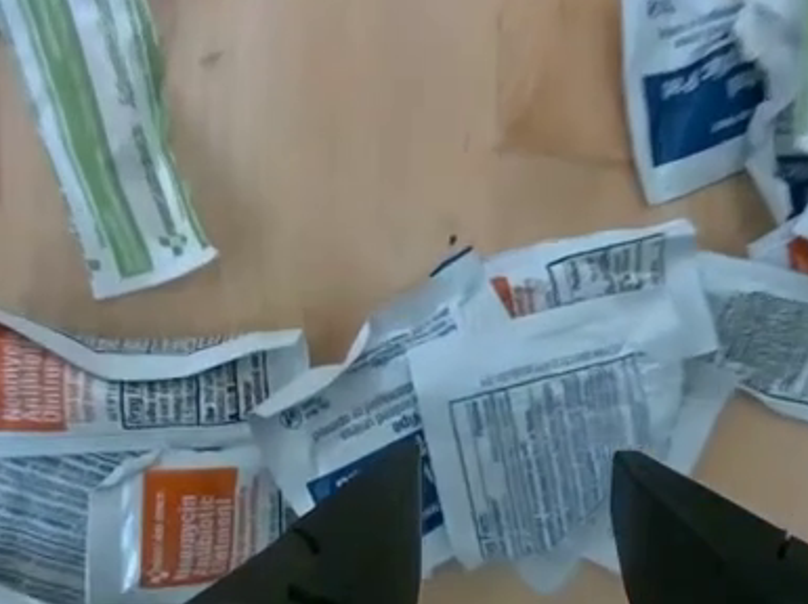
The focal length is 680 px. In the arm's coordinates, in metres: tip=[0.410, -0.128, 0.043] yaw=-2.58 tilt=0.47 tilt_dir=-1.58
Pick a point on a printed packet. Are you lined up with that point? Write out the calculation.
Printed packet: at (546, 428)
Spot straight below the gripper: (500, 468)
Error right in the picture ≈ 0.008 m
Error up in the picture ≈ 0.007 m
Picture right, in the arm's axes = (cos(yaw), sin(yaw)) = (cos(-2.58), sin(-2.58)) = (-0.846, -0.533)
Picture up, in the arm's axes = (-sin(yaw), cos(yaw)) = (0.533, -0.846)
Move = error right × picture right + error up × picture up = 0.008 × (-0.846, -0.533) + 0.007 × (0.533, -0.846) = (-0.003, -0.010) m
New position = tip + move = (0.410, -0.128) + (-0.003, -0.010) = (0.407, -0.138) m
Length of the move = √((-0.003)² + (-0.010)²) = 0.010 m
Lined up (within 0.02 m)? 0.010 < 0.02, so yes
